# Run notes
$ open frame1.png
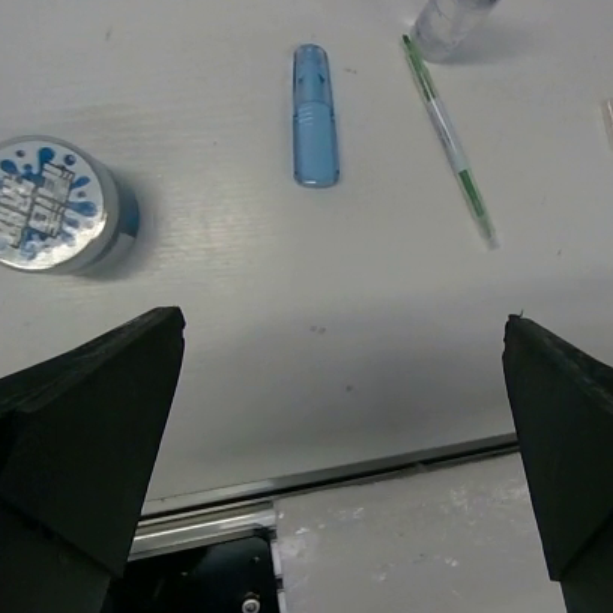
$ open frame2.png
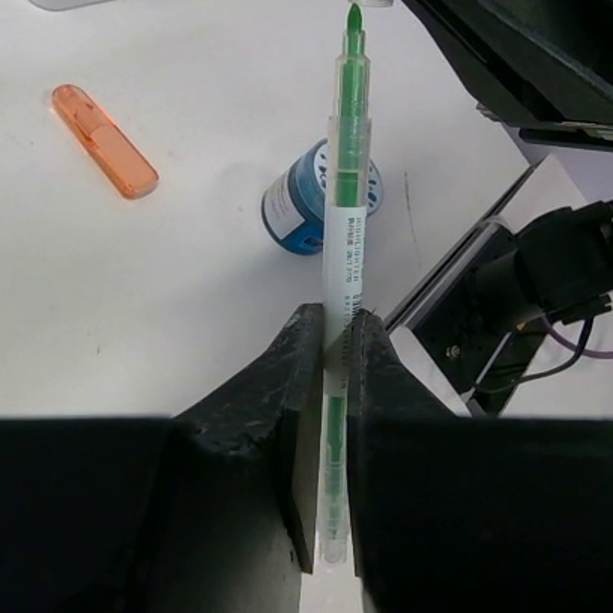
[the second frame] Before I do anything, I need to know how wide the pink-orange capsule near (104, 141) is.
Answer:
around 0.026 m
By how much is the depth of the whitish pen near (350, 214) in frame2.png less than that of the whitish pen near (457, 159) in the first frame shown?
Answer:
0.238 m
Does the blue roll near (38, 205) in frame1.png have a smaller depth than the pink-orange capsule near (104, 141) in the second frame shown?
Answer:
yes
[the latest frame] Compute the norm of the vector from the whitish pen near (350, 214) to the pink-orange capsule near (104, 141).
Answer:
around 0.299 m
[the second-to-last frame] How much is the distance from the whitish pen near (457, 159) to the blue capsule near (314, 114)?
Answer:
around 0.093 m
